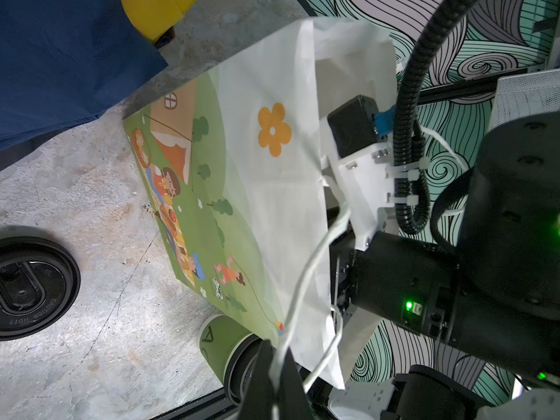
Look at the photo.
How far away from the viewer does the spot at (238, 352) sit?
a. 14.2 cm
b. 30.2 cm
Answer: b
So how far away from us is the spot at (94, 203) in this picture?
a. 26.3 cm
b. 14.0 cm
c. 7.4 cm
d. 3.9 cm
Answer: a
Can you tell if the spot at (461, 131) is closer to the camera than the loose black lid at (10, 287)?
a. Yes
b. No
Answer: b
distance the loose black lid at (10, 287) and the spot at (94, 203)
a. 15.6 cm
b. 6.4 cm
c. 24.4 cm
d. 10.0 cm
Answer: d
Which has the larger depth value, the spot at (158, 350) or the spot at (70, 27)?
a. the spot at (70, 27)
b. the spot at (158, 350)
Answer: b
